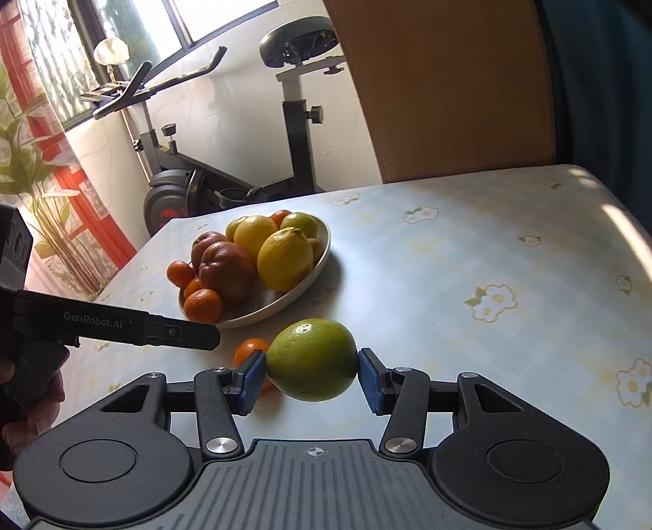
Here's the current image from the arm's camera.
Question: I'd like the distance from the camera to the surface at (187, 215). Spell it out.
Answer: One thousand sixty-three millimetres

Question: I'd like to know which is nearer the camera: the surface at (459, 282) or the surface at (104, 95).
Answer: The surface at (459, 282)

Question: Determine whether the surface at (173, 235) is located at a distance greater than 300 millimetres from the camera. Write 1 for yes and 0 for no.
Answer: 1

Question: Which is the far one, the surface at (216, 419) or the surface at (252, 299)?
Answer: The surface at (252, 299)

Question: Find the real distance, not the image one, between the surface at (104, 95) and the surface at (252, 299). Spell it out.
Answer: One thousand one hundred fifteen millimetres

